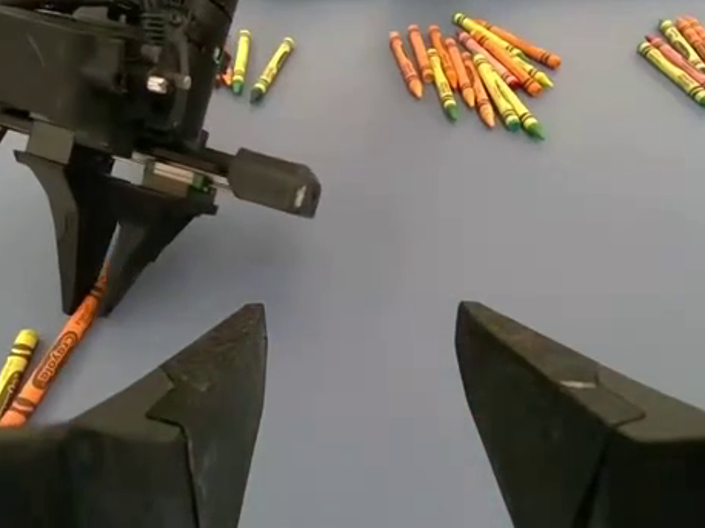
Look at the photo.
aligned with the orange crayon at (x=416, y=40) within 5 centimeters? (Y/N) N
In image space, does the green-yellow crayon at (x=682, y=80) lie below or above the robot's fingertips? above
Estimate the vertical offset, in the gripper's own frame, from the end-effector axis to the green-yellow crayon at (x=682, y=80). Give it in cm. 4.2 centimeters up
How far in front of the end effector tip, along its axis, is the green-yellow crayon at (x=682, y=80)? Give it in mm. approx. 302 millimeters
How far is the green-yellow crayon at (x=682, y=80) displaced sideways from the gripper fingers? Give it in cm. 26.9 centimeters right
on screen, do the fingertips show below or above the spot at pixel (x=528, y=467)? above
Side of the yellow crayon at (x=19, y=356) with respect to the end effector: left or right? left
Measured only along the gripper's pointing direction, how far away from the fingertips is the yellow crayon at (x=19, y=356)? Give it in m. approx. 0.098 meters
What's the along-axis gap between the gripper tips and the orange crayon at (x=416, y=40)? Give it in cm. approx. 35.2 centimeters
